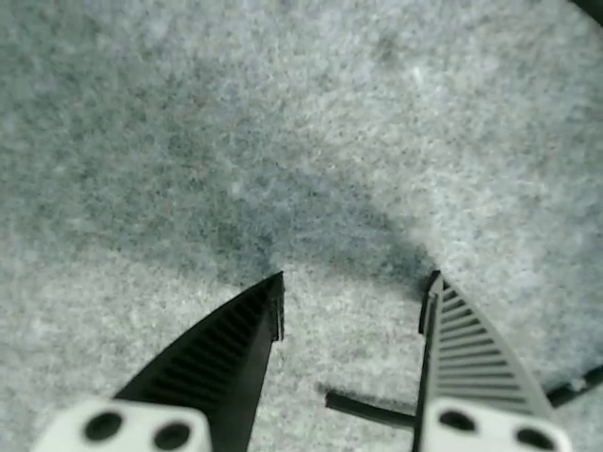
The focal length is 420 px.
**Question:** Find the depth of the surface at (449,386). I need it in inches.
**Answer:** The depth is 3.2 in.

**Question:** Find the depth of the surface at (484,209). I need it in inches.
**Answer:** The depth is 4.5 in.

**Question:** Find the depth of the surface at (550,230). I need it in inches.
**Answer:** The depth is 4.6 in.

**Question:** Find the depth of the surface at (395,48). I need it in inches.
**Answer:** The depth is 4.0 in.

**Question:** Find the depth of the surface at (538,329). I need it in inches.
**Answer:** The depth is 4.9 in.

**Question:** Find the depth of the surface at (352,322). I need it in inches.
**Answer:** The depth is 4.9 in.

